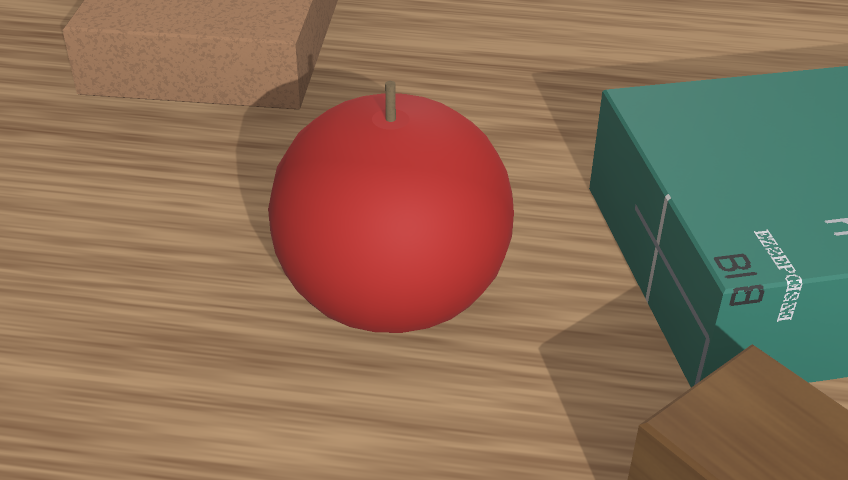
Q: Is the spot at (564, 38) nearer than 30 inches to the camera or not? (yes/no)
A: Yes
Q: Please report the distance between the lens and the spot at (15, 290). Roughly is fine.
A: 12 inches
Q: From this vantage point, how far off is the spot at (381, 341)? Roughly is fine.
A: 12 inches
